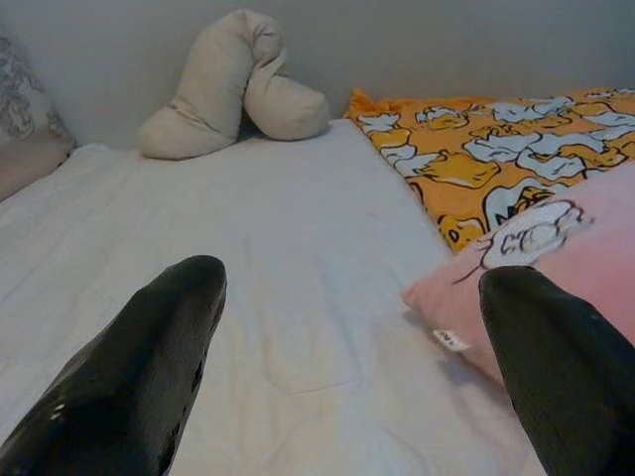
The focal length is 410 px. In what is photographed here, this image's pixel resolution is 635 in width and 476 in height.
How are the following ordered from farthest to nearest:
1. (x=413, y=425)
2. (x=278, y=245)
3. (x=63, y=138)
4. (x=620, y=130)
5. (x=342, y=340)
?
(x=63, y=138) > (x=620, y=130) > (x=278, y=245) > (x=342, y=340) > (x=413, y=425)

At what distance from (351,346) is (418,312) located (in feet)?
0.262

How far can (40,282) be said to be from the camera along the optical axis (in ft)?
1.793

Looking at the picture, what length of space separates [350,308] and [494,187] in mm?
342

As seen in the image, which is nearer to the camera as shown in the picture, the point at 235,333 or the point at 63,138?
the point at 235,333

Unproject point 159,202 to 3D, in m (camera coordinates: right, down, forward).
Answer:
(-0.301, -0.071, 0.758)

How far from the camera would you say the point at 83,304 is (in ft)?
1.603

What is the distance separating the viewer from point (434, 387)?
32.8 centimetres

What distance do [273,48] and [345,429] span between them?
3.101ft

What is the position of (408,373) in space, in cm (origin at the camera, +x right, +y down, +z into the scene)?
(7.6, 11.4, 34.5)

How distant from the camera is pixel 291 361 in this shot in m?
0.374

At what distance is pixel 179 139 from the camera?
98.9 cm

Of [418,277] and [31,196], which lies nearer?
[418,277]

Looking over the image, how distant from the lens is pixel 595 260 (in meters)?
0.263

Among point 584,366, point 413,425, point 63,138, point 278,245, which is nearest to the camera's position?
point 584,366

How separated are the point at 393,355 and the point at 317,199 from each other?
0.386 metres

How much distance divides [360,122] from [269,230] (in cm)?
58.6

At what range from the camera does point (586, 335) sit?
0.223ft

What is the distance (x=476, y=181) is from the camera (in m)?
0.657

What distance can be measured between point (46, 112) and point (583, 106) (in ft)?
4.752

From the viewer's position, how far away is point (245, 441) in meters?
0.307

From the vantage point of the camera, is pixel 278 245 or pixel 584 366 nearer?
pixel 584 366

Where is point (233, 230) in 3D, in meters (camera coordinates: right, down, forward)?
(-0.133, -0.015, 0.630)
